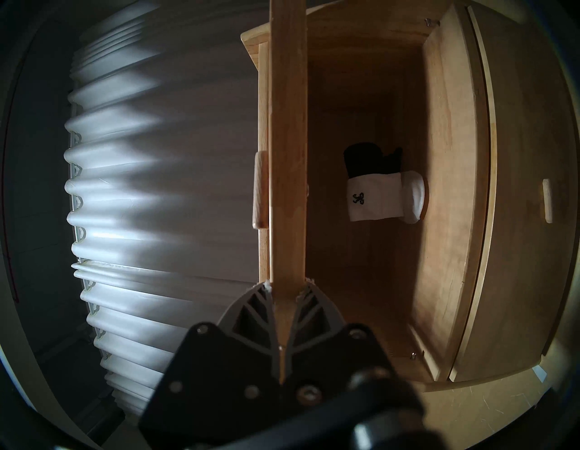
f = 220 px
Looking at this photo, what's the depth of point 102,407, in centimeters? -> I'd estimate 158.3 centimeters.
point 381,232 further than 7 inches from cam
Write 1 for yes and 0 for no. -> 1
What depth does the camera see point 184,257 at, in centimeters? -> Looks like 124.6 centimeters.
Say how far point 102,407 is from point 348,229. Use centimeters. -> Best guess: 290.1 centimeters.
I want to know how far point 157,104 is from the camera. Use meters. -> Looks like 1.162 meters.
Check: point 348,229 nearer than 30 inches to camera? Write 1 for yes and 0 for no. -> 1
